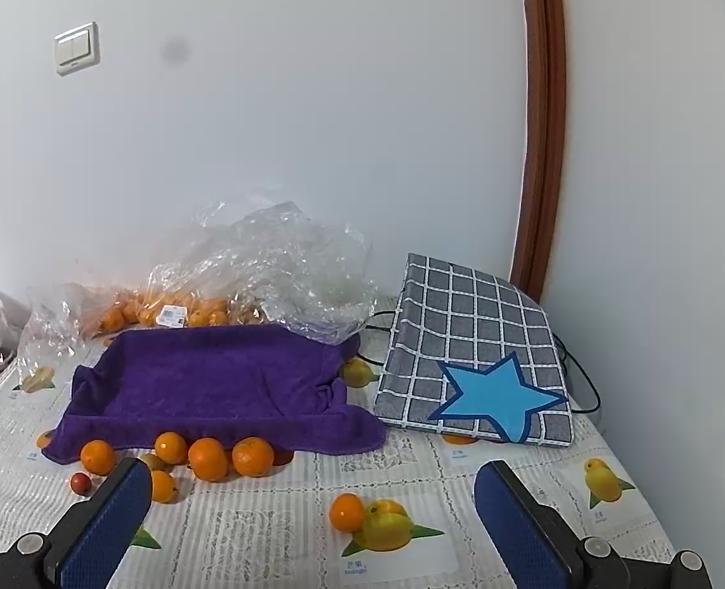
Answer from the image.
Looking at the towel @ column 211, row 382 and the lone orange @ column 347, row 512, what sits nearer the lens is the lone orange.
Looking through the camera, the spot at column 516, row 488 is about 9 centimetres away.
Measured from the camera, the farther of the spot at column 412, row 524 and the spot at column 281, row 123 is the spot at column 281, row 123.
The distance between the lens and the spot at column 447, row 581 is 24 centimetres.
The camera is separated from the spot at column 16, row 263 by 60 centimetres.
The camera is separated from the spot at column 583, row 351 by 58 centimetres.
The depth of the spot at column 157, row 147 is 58 centimetres.
